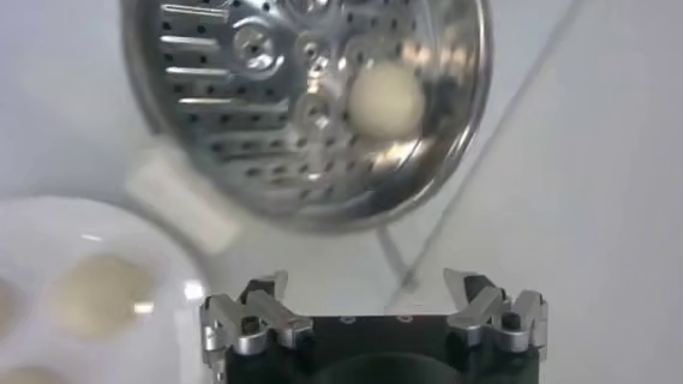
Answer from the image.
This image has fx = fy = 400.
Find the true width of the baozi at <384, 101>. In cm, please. 7.0 centimetres.
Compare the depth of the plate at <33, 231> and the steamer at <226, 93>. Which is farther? The plate.
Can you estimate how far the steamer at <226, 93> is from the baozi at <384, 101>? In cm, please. 13.6 centimetres.
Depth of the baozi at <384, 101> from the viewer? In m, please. 0.356 metres.
